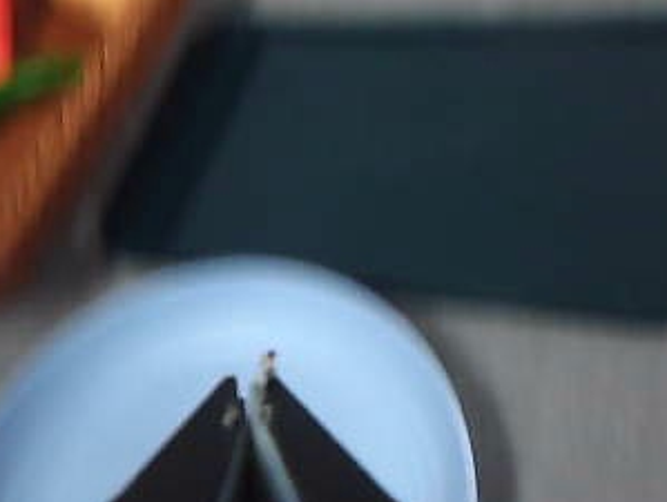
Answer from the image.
What's the camera depth reading for the spot at pixel x=581, y=300? No need to be exact.
Around 39 cm
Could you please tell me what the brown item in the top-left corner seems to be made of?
Wood, it seems.
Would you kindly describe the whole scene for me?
A round, light blue dish sits at the bottom of a blurry view, with two dark gripper fingers reaching over it. Behind it, a dark flat rectangular item lies on a grey surface. In the top-left corner is part of an orange-brown item with something red and something green by it.
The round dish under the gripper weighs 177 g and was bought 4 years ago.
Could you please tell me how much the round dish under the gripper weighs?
The round dish weighs 177 g.
ok so the spot at pixel x=112, y=239 and the spot at pixel x=603, y=416, which one is further away from the camera in this shot
The spot at pixel x=112, y=239
